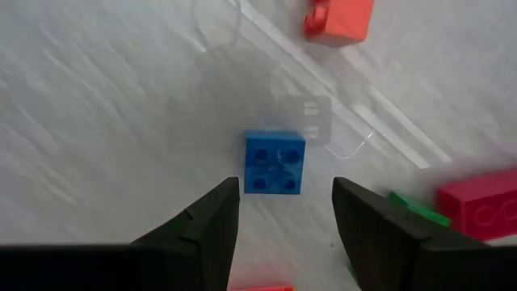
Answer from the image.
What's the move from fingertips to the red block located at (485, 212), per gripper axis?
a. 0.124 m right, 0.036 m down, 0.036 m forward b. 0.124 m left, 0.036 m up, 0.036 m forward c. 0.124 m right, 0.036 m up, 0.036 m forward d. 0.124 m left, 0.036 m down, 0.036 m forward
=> a
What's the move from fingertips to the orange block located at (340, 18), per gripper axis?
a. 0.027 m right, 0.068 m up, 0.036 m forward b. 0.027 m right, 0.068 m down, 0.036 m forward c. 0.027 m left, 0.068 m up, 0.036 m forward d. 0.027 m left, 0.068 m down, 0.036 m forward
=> a
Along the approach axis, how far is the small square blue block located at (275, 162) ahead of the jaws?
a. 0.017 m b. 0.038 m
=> b
